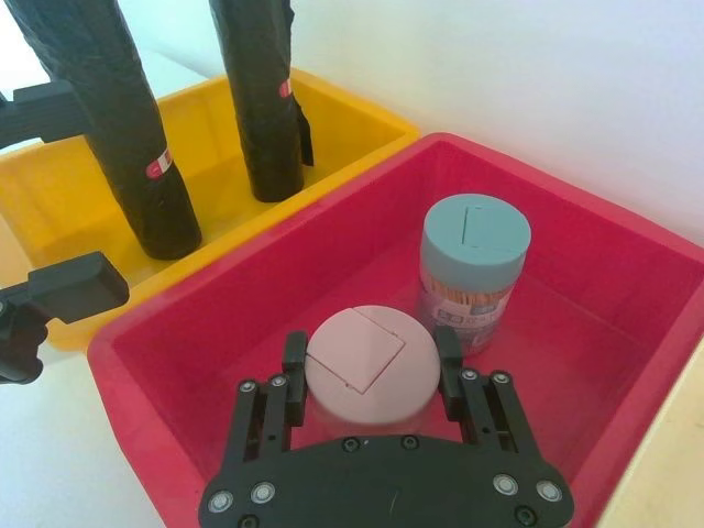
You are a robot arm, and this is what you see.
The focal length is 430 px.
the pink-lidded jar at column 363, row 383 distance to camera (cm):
15.5
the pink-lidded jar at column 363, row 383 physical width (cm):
4.9
